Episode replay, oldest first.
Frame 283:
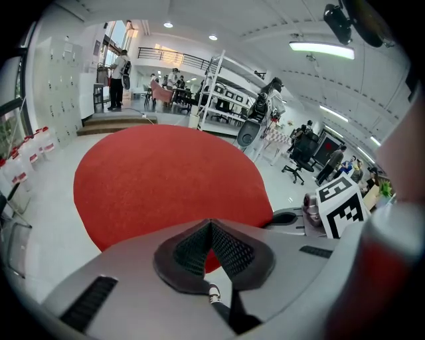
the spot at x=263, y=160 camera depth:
2.22 meters.
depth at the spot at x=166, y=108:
2.72 meters.
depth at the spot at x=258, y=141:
1.60 meters.
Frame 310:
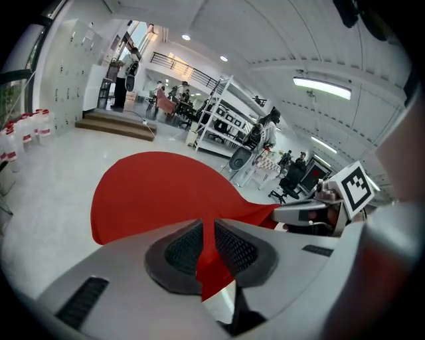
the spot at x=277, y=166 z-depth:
1.89 meters.
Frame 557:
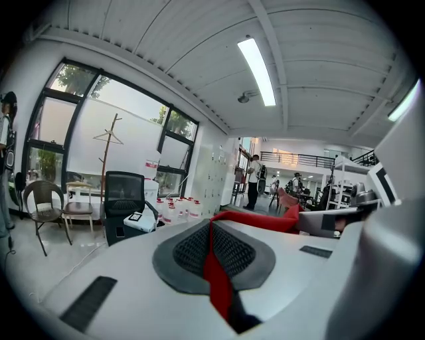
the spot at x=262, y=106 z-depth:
1.85 meters.
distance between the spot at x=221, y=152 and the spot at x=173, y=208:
1.72 meters.
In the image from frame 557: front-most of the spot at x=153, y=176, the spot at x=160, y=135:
The spot at x=153, y=176.
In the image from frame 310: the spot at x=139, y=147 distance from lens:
1.50 meters.
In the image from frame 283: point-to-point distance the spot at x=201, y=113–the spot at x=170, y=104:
1.46 meters.
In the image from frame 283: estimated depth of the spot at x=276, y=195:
1.34 meters.
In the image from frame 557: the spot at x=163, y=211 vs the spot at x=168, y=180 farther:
The spot at x=168, y=180.
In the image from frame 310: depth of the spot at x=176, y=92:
3.06 meters.
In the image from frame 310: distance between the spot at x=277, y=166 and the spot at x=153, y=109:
4.40 meters.
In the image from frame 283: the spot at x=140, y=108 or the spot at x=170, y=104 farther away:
The spot at x=170, y=104.
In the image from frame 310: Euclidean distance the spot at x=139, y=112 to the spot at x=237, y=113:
2.92 meters.
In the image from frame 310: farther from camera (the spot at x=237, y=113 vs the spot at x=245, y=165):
The spot at x=237, y=113.
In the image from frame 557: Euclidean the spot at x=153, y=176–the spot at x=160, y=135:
0.96 meters.
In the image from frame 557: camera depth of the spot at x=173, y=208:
1.61 meters.
